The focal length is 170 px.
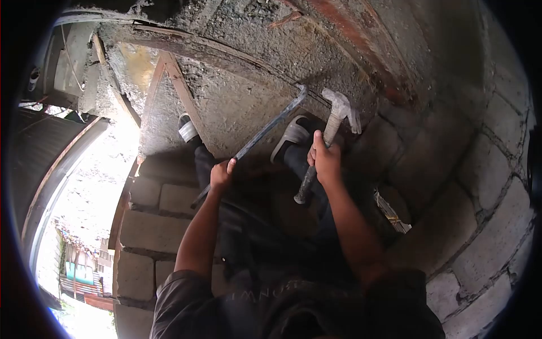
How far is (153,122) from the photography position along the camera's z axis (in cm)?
74.9

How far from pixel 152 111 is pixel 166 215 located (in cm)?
54.5

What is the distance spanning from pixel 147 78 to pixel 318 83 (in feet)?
3.355

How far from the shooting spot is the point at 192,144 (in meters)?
0.986

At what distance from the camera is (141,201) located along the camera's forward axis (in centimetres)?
62.8

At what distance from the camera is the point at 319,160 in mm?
379

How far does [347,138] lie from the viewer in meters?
0.762

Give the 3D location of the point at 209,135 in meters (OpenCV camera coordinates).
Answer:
(-0.293, -0.148, 0.706)

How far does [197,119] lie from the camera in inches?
25.29

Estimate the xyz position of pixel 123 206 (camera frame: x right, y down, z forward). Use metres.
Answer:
(-0.733, 0.176, 0.568)

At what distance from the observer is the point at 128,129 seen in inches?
55.78

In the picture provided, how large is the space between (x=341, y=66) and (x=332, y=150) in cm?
32.5

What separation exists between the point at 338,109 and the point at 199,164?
66.3 cm

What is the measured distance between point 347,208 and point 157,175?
91.8cm

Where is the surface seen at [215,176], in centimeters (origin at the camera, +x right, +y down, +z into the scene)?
(-19.9, 2.0, 54.5)

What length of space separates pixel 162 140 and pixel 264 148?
0.596m

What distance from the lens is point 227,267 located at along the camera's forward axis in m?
0.458

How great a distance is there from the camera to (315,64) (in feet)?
1.459
